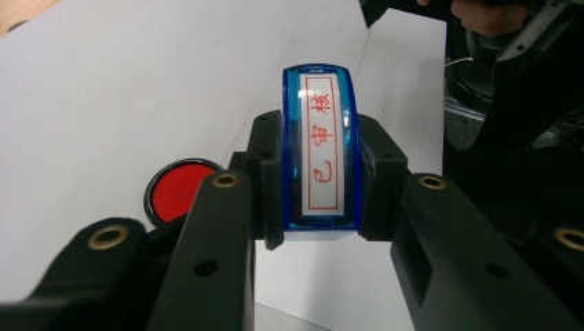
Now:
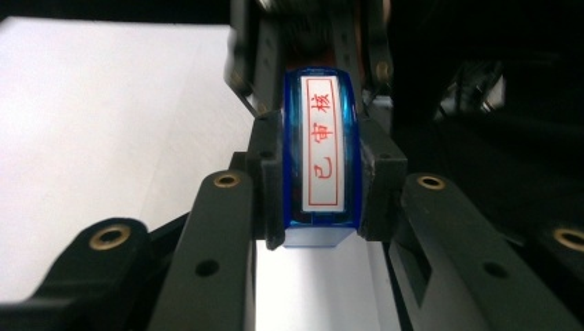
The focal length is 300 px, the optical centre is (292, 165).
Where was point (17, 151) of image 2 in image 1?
[136, 67]
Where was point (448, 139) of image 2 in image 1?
[542, 174]
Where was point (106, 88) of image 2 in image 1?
[217, 30]
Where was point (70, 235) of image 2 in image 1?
[167, 152]
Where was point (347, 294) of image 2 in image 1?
[396, 287]
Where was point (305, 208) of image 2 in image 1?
moved
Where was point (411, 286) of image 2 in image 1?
on the gripper
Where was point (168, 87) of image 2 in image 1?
[272, 43]
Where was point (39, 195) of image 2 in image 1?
[147, 110]
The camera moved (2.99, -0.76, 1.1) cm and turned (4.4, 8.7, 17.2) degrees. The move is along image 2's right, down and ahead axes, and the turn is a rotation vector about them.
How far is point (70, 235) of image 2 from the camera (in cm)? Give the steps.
Match in image 1: (167, 152)
Lens distortion: small
Without the rotation = (167, 152) rotated by (-4.4, -8.7, -17.2) degrees = (115, 223)
Parallax in x = 115 - 70 = 45 px
Pixels from centre = 115 - 292 = -177 px
Depth = (focal length * move right - pixels from centre * move ahead) / parallax = (300 * 2.99 - (-177) * 1.1) / 45 = (897 - (-194.7)) / 45 = 1091.7 / 45 = 24.3 cm
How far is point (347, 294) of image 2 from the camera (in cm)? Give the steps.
Match in image 1: (396, 287)
Lens distortion: small
Without the rotation = (396, 287) rotated by (-4.4, -8.7, -17.2) degrees = (384, 278)
Parallax in x = 384 - 347 = 37 px
Pixels from centre = 384 - 292 = 92 px
Depth = (focal length * move right - pixels from centre * move ahead) / parallax = (300 * 2.99 - 92 * 1.1) / 37 = (897 - 101.2) / 37 = 795.8 / 37 = 21.5 cm
